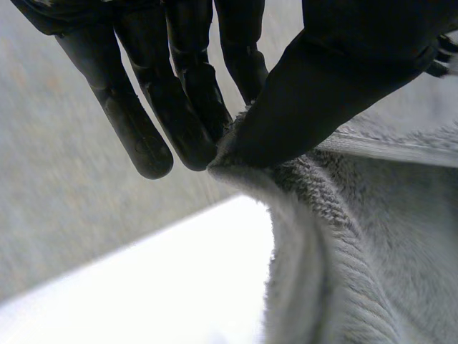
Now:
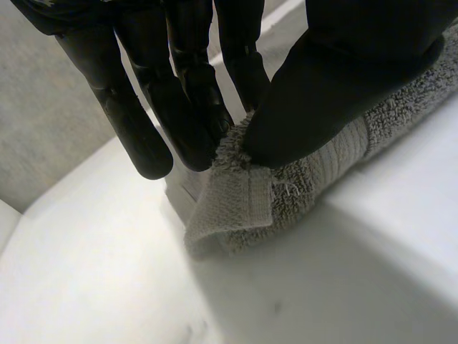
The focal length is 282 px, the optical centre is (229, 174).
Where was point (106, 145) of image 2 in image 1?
[90, 265]
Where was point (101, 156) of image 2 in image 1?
[83, 280]
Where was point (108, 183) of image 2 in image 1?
[80, 330]
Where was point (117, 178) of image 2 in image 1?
[90, 327]
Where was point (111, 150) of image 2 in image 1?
[94, 279]
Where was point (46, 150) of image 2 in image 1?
[33, 258]
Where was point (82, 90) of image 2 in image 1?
[88, 213]
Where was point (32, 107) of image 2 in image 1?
[39, 219]
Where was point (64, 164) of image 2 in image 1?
[44, 274]
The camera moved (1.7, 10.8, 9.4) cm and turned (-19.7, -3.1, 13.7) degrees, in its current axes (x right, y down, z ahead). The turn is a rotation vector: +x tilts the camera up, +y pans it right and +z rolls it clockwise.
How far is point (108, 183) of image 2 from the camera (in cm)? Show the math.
In image 1: (80, 330)
Lens distortion: small
Corrected for the turn = (80, 330) rotated by (19.7, 3.1, -13.7) degrees = (141, 242)
Disparity in y = 242 - 183 = 59 px
Pixels from centre = 242 - 174 = 68 px
Depth = (focal length * move down - pixels from centre * move ahead) / disparity = (282 * 10.8 - 68 * 9.4) / 59 = (3045.6 - 639.2) / 59 = 2406.4 / 59 = 40.8 cm
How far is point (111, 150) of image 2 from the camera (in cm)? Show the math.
In image 1: (94, 279)
Lens distortion: small
Corrected for the turn = (94, 279) rotated by (19.7, 3.1, -13.7) degrees = (137, 201)
Disparity in y = 201 - 150 = 51 px
Pixels from centre = 201 - 174 = 27 px
Depth = (focal length * move down - pixels from centre * move ahead) / disparity = (282 * 10.8 - 27 * 9.4) / 51 = (3045.6 - 253.8) / 51 = 2791.8 / 51 = 54.7 cm
